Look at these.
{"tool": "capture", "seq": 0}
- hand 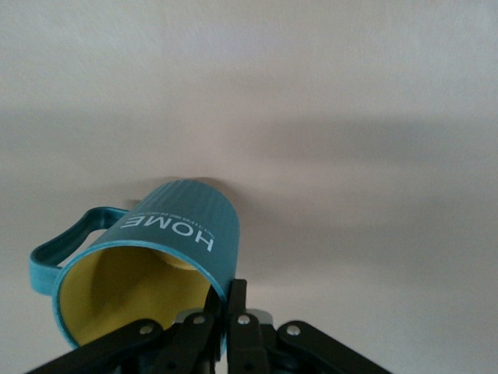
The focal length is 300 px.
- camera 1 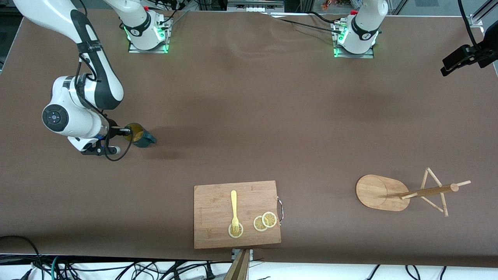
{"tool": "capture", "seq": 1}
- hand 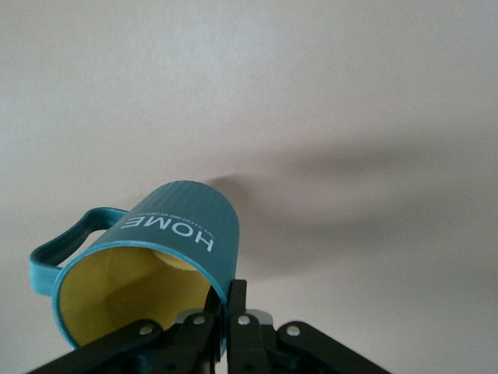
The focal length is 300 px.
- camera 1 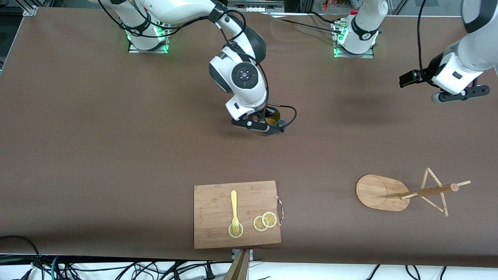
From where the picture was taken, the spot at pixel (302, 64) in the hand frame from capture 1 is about twenty-four centimetres away.
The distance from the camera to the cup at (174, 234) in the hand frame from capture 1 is thirteen centimetres.
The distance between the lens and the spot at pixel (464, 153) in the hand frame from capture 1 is twenty-five centimetres.
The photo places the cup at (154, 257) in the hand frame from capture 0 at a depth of twenty-two centimetres.
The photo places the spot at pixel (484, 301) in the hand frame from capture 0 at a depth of twenty-seven centimetres.
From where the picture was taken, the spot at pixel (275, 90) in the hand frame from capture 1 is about twenty-five centimetres away.
